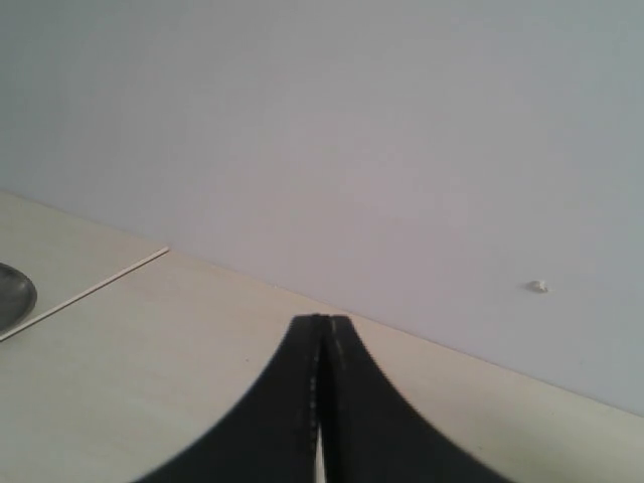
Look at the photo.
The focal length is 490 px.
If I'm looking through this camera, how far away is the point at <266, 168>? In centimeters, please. 63.8 cm.
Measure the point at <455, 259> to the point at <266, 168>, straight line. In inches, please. 10.4 in.
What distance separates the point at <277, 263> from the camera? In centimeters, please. 68.1 cm.
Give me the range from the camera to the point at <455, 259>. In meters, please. 0.615 m.
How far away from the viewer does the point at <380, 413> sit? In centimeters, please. 7.6 cm.
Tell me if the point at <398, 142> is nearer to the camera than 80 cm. Yes.
